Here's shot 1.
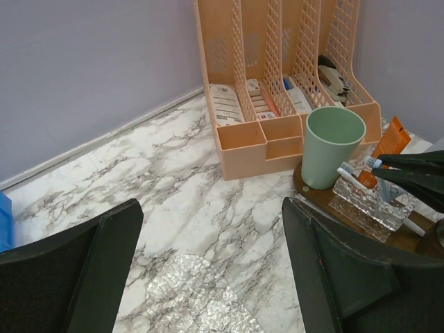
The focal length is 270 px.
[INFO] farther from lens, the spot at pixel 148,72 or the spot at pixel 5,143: the spot at pixel 148,72
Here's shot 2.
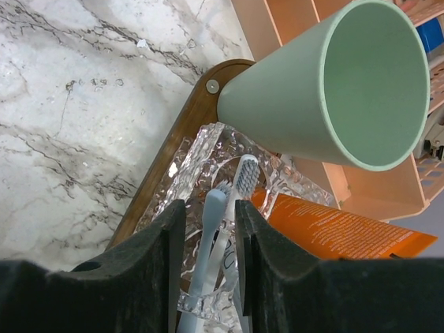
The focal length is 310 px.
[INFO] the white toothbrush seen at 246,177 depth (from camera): 16.6 centimetres
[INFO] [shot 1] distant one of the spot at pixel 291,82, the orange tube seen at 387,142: the spot at pixel 291,82
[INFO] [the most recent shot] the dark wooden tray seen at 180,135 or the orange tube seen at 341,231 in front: the orange tube
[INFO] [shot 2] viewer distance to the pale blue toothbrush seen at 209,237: 16.5 centimetres
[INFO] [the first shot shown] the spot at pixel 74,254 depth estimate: 8.2 centimetres
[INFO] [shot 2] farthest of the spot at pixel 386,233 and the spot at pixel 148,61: the spot at pixel 148,61
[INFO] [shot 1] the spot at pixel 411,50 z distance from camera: 56.0 centimetres
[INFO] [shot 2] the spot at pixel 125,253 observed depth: 8.3 centimetres
